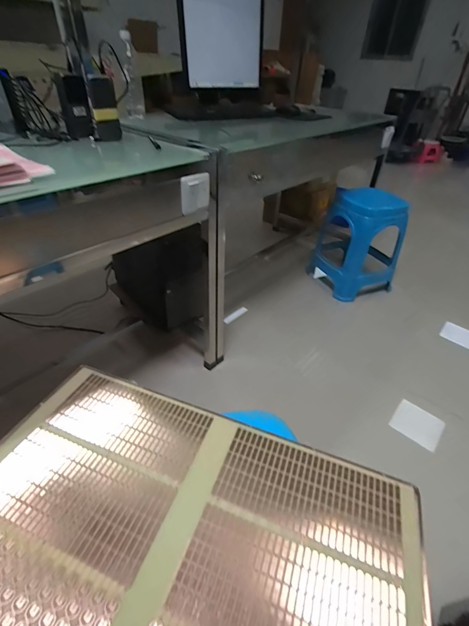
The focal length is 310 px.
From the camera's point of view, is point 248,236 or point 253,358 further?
point 248,236

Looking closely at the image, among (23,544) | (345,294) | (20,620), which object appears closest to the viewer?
(20,620)

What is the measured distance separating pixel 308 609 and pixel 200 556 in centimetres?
12.7

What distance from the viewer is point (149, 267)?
132.1 centimetres

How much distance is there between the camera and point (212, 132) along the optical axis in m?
1.25

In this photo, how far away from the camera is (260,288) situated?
1622 millimetres

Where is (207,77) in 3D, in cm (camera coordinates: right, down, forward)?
(-11.5, -98.9, 132.3)

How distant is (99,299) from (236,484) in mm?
1162

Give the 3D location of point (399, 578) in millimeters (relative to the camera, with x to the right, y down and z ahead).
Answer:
(186, 300, 355)

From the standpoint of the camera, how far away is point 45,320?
4.253 feet

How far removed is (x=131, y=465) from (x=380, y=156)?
1.70 metres

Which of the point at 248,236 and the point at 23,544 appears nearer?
the point at 23,544

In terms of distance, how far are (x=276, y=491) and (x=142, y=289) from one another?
109.3 centimetres

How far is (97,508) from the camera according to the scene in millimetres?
398

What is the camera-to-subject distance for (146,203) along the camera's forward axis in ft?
2.33

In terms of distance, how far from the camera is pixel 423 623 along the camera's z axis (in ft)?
1.07

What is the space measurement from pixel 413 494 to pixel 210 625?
0.975 feet

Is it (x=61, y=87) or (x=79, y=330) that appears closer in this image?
(x=61, y=87)

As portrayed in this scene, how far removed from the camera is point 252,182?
2.999ft

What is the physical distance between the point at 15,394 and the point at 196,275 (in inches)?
25.45

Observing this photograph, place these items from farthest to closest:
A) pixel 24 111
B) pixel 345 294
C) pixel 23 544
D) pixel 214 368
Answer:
pixel 345 294 → pixel 214 368 → pixel 24 111 → pixel 23 544

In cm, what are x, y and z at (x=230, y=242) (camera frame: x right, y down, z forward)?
(-2.5, -49.5, 221.5)

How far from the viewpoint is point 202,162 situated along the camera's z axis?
0.73 meters
